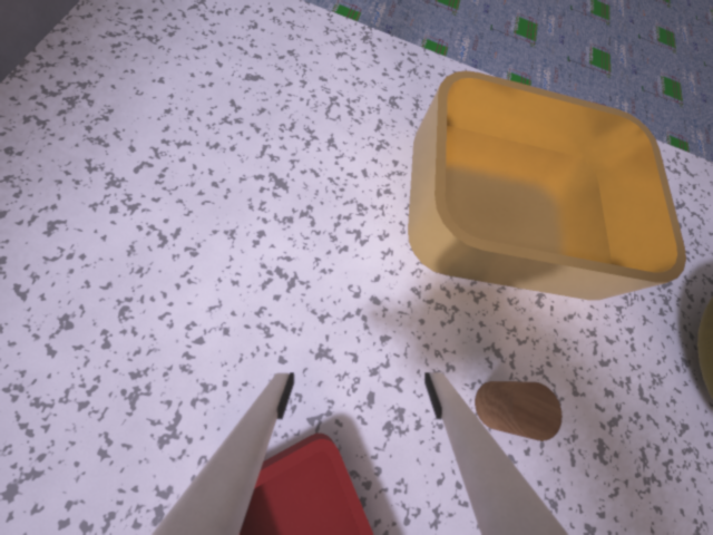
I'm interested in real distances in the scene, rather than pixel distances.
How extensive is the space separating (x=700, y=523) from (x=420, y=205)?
277 mm

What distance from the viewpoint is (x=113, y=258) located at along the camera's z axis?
19.9 cm

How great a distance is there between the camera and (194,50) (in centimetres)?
26.1

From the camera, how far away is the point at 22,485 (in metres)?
0.158

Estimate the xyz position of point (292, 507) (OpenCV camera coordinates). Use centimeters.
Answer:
(-3.4, 12.8, 17.2)

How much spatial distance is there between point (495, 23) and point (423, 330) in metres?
1.673

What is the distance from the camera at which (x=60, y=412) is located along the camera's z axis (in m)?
0.170

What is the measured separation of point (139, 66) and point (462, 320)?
307 millimetres

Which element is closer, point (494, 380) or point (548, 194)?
point (494, 380)

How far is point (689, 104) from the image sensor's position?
1.446 metres

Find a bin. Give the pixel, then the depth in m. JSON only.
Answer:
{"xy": [540, 192], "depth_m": 0.275}

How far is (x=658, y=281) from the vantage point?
0.678 ft

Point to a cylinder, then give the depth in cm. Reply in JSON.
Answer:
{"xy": [519, 409], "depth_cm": 17.4}

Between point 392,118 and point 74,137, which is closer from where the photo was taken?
point 74,137

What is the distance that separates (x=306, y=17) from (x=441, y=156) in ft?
0.678

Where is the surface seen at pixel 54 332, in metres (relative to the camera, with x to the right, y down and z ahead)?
(-0.169, 0.036, 0.181)

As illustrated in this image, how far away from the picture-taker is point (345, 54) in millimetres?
290

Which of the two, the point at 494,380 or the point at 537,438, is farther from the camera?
the point at 494,380

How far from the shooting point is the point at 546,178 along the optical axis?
0.281 metres
